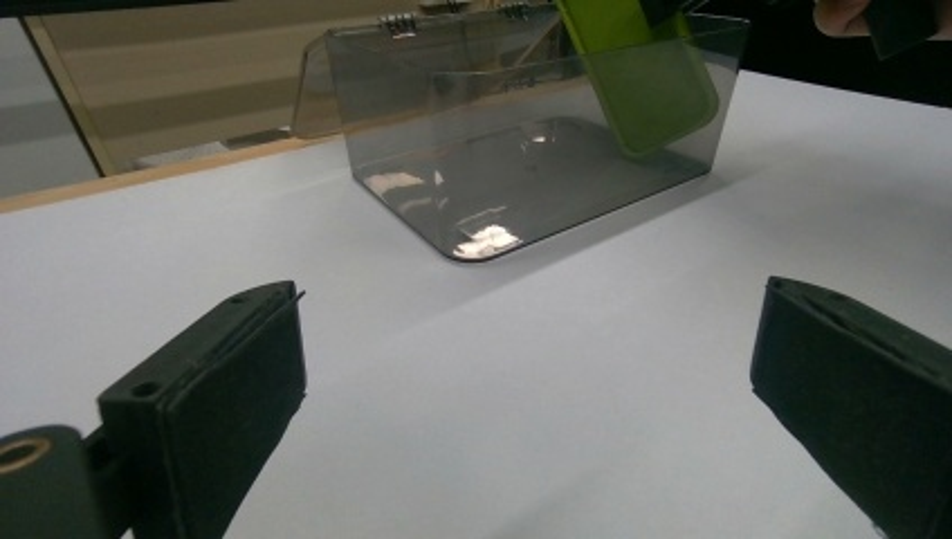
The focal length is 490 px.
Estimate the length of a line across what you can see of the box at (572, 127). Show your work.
Actual size ≈ 25.7 cm
Opposite edges: (346, 144), (724, 117)
Size in pixels = √((724 − 346)² + (144 − 117)²) = 379 px
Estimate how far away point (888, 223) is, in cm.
29.0
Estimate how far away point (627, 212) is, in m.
0.31
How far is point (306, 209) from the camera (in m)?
0.32
